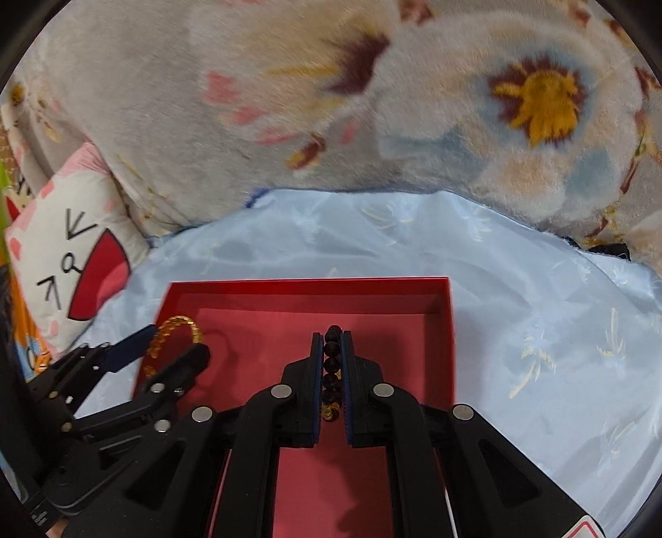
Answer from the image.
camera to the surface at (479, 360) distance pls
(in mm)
149 mm.
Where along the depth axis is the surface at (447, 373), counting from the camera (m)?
0.126 m.
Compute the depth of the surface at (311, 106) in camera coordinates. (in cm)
16.1 cm.
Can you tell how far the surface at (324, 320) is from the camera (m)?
0.205 m.
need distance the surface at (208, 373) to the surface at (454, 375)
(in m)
0.203 m.
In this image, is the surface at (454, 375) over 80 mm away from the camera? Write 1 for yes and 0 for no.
1
